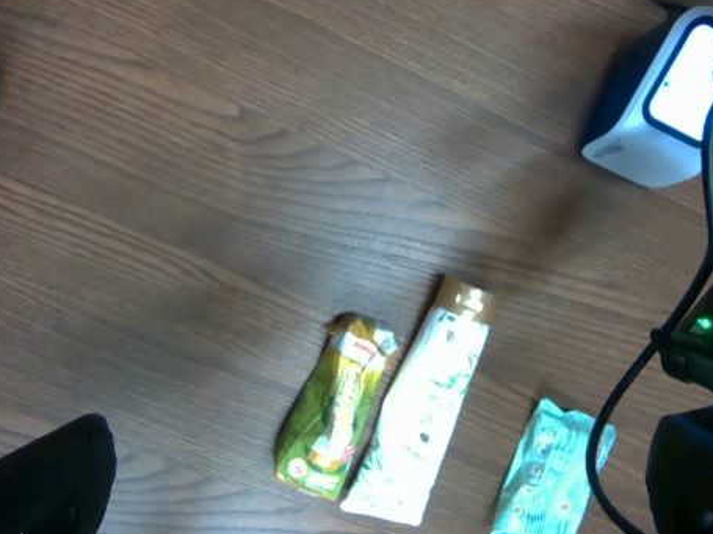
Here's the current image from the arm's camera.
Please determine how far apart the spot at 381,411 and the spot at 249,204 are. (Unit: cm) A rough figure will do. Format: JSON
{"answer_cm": 20}
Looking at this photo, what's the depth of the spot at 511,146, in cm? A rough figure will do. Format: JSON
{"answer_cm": 44}
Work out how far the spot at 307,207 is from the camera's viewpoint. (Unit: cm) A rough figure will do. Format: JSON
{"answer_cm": 42}
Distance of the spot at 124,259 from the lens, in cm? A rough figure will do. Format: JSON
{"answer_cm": 40}
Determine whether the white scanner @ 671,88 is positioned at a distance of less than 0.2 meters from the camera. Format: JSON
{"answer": false}
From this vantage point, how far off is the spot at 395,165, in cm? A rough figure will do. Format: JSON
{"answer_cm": 43}
